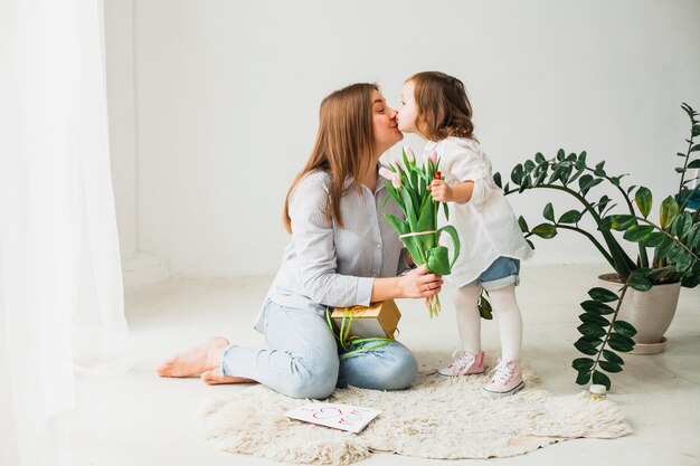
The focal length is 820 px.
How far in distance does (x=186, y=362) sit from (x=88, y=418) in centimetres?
40

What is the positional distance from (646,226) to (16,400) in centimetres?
173

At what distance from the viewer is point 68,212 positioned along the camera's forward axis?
2412 millimetres

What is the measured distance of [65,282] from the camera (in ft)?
7.45

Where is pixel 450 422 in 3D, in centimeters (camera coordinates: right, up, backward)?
(25, -48, -209)

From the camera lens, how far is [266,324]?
247 cm

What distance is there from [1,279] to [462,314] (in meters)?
1.35

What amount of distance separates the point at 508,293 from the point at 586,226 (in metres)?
2.37

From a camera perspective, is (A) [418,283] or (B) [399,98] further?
(B) [399,98]

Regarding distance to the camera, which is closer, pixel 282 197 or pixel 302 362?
pixel 302 362

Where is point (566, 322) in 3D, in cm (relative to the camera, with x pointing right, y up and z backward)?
(84, -35, -321)

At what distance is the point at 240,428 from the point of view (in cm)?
201

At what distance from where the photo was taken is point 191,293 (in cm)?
389

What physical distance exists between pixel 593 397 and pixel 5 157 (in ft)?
5.21

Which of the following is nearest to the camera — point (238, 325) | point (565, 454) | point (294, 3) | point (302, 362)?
point (565, 454)

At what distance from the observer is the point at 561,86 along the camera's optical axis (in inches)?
177

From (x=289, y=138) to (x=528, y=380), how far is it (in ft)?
7.56

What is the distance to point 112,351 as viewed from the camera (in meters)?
2.61

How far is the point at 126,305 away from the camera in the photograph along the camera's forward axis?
359 cm

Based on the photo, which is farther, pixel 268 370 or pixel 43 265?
pixel 268 370

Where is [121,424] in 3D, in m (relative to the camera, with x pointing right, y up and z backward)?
(-0.59, -0.49, -2.12)

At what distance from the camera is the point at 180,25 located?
416 cm

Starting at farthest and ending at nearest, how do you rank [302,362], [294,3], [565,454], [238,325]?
[294,3] > [238,325] > [302,362] > [565,454]
